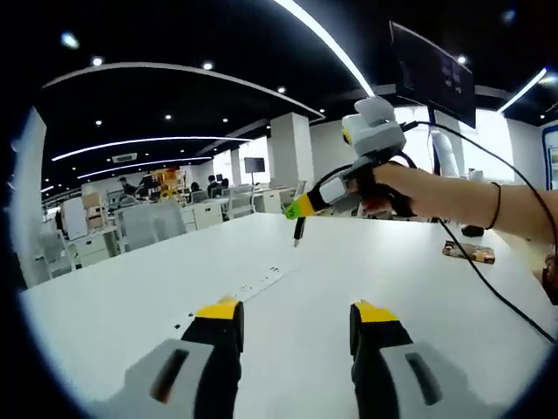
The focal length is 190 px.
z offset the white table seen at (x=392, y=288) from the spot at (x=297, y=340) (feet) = 0.2
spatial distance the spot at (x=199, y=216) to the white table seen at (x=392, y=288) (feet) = 7.2
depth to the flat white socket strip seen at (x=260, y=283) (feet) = 1.1
